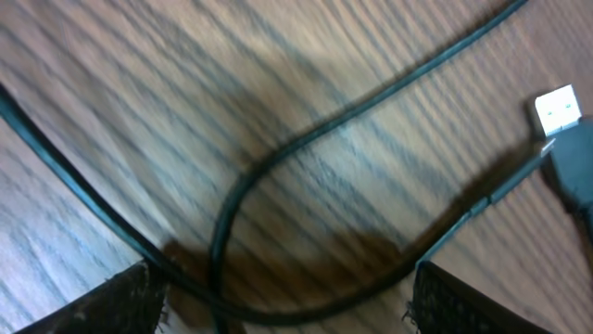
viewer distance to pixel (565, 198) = 11.3 cm
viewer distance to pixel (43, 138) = 9.4 cm
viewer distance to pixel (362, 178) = 10.5 cm
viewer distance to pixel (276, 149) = 10.2 cm
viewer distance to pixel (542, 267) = 11.5 cm
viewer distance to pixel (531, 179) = 11.2 cm
